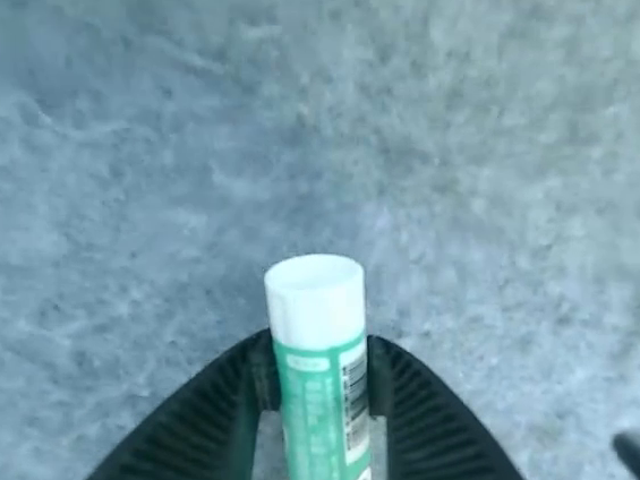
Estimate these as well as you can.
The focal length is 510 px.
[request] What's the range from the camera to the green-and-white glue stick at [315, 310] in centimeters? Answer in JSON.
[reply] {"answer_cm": 10.6}
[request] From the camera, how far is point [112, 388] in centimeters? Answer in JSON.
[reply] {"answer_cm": 14.6}
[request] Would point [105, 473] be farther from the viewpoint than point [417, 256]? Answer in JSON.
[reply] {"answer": false}
